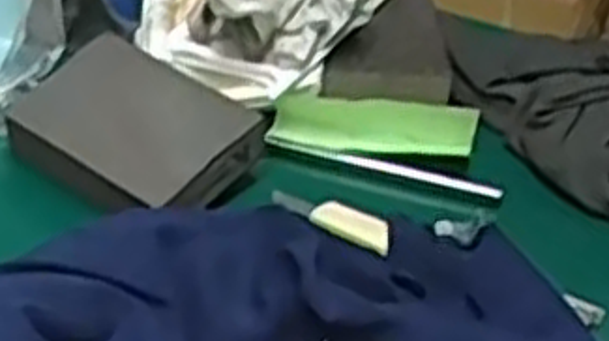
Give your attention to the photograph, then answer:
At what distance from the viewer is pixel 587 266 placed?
53.4cm

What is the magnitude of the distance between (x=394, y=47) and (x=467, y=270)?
5.98 inches

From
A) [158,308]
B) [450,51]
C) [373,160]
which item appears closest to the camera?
[158,308]

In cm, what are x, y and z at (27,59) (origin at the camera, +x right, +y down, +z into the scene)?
(-13.4, -5.4, 59.2)

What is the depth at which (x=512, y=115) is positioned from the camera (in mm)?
631

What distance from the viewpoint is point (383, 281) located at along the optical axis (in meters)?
0.477

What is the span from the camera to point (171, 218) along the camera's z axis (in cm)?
49.8

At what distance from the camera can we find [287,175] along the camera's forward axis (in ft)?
1.937

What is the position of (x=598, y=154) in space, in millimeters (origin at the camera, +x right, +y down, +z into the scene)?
(139, -8, 602)

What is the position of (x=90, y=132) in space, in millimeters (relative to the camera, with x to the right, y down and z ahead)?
(-96, -17, 557)

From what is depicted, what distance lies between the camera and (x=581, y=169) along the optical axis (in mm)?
594

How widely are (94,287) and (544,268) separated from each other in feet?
0.634

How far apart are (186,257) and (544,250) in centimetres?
15.9

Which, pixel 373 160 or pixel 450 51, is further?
pixel 450 51

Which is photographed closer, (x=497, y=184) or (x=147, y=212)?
(x=147, y=212)

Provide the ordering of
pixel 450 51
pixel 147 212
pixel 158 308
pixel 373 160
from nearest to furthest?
pixel 158 308
pixel 147 212
pixel 373 160
pixel 450 51

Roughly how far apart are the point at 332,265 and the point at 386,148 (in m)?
0.113

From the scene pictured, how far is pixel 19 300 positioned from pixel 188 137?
139 mm

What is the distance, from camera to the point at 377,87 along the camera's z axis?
62.1 centimetres

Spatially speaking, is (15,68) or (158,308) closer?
(158,308)

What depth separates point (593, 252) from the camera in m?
0.545

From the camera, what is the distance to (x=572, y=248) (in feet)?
1.802

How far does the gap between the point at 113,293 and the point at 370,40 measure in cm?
23.5
